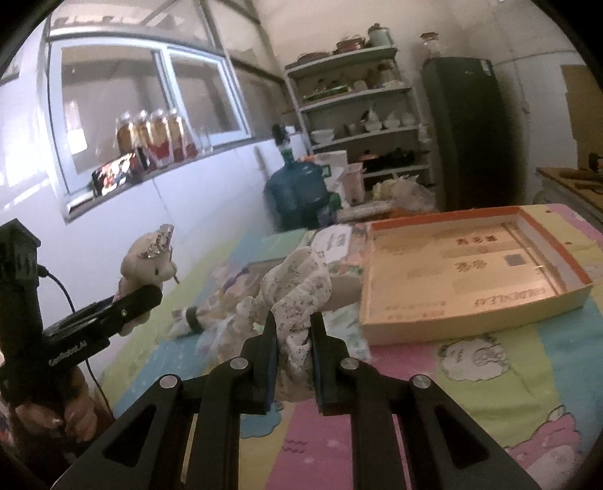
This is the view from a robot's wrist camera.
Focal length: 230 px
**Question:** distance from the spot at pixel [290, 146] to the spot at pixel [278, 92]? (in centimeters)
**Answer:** 139.9 centimeters

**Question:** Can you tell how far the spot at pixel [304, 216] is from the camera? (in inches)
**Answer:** 41.4 inches

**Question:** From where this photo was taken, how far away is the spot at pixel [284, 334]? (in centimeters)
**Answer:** 10.1 centimeters

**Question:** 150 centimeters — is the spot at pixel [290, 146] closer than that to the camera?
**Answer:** yes

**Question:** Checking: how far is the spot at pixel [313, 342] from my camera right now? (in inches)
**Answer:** 3.6 inches

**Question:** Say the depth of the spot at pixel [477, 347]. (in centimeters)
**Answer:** 15.7 centimeters

